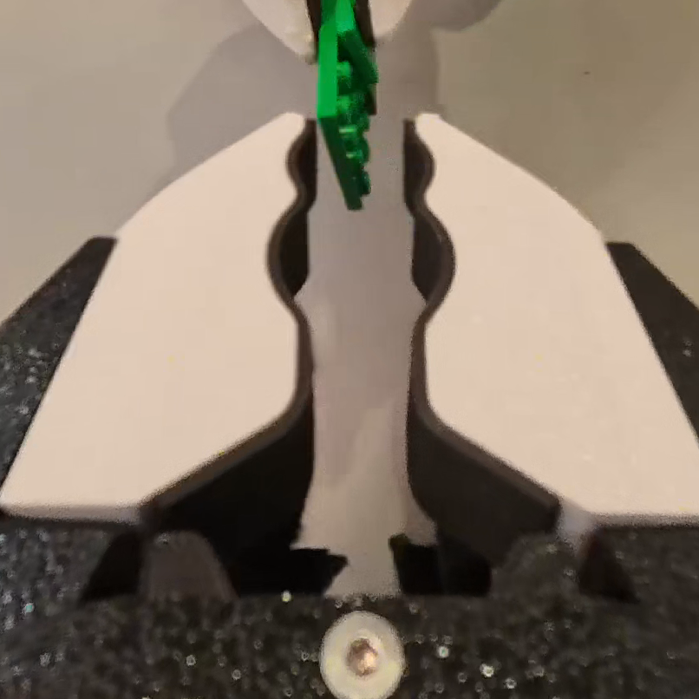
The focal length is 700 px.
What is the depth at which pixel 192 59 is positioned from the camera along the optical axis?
0.26 meters

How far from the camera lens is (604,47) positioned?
8.29 inches

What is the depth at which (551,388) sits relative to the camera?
0.08 m

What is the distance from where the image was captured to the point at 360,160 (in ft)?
0.40

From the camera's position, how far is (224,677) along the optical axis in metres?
0.06

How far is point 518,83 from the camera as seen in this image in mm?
212

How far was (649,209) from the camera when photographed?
0.599 feet
